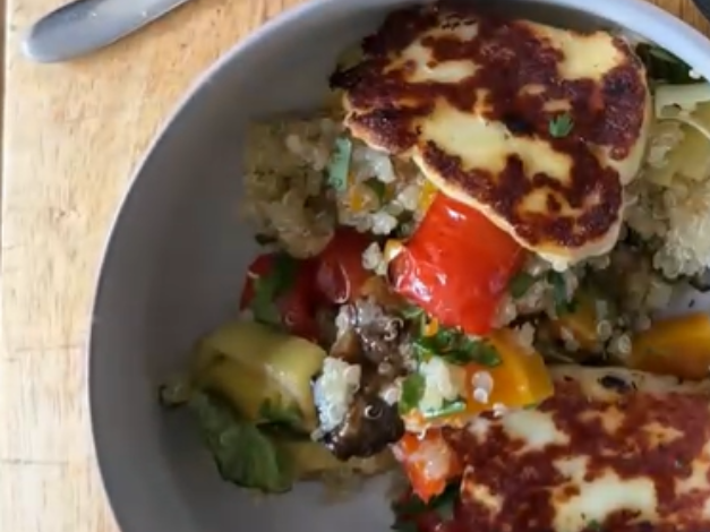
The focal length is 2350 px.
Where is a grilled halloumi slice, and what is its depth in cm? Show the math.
Position in the image: (509, 120)
Edges: (364, 50), (631, 179)
Size in the image = √((631 − 364)² + (179 − 50)²) = 297 px
Actual size ≈ 6.9 cm
Depth = focal length × actual size ÷ size in the image = 2350 × 6.9 ÷ 297 = 54.6 cm
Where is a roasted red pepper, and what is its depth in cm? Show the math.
Position in the image: (456, 266)
Edges: (436, 195), (478, 334)
Size in the image = √((478 − 436)² + (334 − 195)²) = 145 px
Actual size ≈ 3.4 cm
Depth = focal length × actual size ÷ size in the image = 2350 × 3.4 ÷ 145 = 55.1 cm
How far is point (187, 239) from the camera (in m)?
0.580
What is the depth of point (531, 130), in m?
0.542
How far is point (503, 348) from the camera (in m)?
0.553
